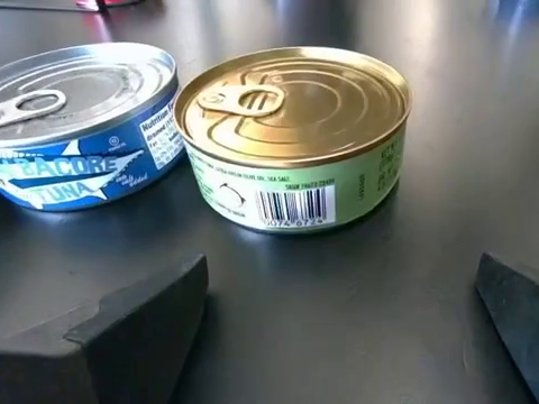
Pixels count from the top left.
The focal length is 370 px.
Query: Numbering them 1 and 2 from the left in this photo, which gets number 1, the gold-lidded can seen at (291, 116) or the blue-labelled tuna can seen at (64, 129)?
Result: the blue-labelled tuna can
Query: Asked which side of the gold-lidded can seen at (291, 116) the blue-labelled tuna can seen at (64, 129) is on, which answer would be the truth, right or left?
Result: left
